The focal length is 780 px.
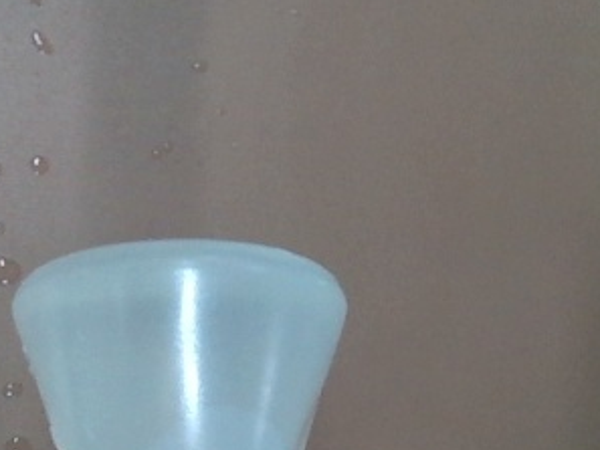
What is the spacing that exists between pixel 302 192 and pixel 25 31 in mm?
156

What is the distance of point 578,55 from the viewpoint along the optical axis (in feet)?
1.554

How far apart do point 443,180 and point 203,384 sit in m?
0.330

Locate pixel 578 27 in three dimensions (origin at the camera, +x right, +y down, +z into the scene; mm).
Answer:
(159, -113, 472)

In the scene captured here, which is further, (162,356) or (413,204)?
(413,204)

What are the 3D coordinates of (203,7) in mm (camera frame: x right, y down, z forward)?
(-48, -105, 385)

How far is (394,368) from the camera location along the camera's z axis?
17.33 inches

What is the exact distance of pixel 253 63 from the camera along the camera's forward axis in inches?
15.64

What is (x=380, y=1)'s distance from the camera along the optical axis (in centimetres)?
42.2

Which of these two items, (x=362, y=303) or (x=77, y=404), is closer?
(x=77, y=404)

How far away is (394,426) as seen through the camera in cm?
44.3

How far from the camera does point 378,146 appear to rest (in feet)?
1.402

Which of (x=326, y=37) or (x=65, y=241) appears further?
(x=326, y=37)

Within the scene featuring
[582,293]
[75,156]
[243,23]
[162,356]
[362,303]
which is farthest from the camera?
[582,293]

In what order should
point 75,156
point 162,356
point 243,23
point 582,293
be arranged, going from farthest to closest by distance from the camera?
point 582,293, point 243,23, point 75,156, point 162,356

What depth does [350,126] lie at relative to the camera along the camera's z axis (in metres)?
0.420

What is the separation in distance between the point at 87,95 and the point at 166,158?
0.156 feet

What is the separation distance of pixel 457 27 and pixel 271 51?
10.9 cm

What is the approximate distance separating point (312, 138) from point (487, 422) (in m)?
0.202

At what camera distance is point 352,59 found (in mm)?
418

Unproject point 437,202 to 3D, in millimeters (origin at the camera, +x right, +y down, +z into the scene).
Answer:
(75, -12, 443)

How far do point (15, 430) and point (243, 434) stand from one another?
0.267 m

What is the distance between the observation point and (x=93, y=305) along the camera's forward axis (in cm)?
13.5
